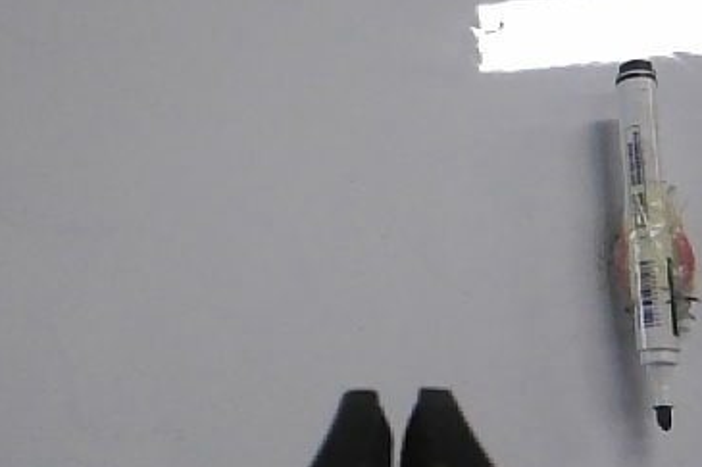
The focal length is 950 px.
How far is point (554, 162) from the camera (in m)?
0.373
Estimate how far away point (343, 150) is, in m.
0.380
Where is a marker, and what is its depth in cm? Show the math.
Location: (654, 245)
Endpoints: (620, 68), (676, 366)
Size in pixels = sqrt((676 - 620)**2 + (366 - 68)**2) = 303 px
Actual size ~ 12.0 cm
Depth = focal length * actual size / size in pixels = 950 * 12.0 / 303 = 37.6 cm
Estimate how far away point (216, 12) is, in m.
0.406
